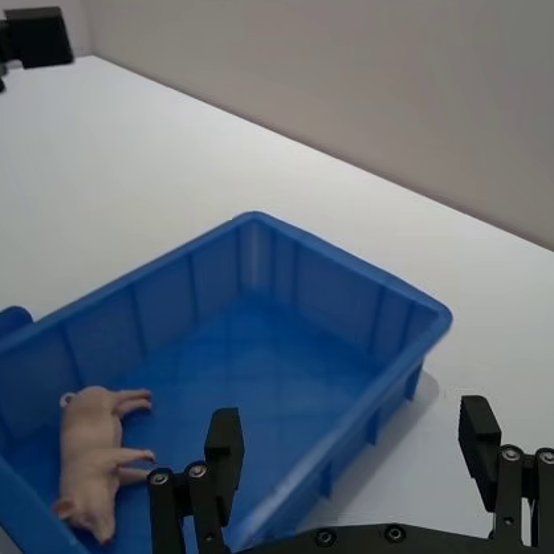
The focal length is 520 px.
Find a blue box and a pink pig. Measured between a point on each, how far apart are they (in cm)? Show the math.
Blue box: at (260, 320), depth ≈ 40.7 cm
Pink pig: at (94, 459), depth ≈ 27.0 cm
Difference across the image ≈ 9.2 cm
Depth difference = 40.7 - 27.0 = 13.7 cm
Distance = sqrt(difference across the image^2 + depth difference^2) = sqrt(9.2^2 + 13.7^2) = 16.5 cm
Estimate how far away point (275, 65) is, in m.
0.648
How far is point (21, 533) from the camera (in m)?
0.208
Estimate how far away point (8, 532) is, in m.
0.209
